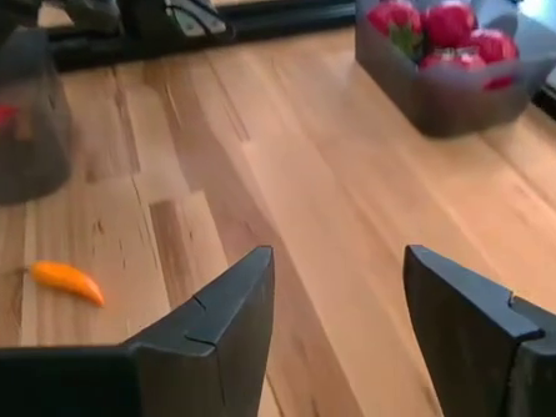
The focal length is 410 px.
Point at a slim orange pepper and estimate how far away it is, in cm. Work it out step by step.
Location: (58, 275)
Edges: (33, 266), (100, 291)
Apparent span = sqrt((100 - 33)^2 + (291 - 266)^2) = 72 px
Actual span ≈ 4.8 cm
Depth = focal length * actual span / apparent span = 410 * 4.8 / 72 = 27.3 cm
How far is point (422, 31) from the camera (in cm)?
43.8
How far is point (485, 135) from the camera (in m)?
0.400
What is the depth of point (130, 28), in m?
0.443
